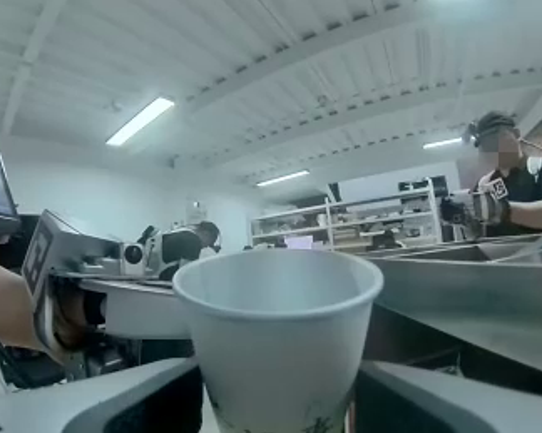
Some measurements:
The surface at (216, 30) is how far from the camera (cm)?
Roughly 176.8 centimetres from the viewpoint.
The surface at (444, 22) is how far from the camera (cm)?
Roughly 160.5 centimetres from the viewpoint.
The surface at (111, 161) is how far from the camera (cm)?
Roughly 315.7 centimetres from the viewpoint.
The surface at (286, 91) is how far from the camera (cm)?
Roughly 268.9 centimetres from the viewpoint.
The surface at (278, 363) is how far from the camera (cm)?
Roughly 5.9 centimetres from the viewpoint.
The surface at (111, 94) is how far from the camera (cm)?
Roughly 227.3 centimetres from the viewpoint.
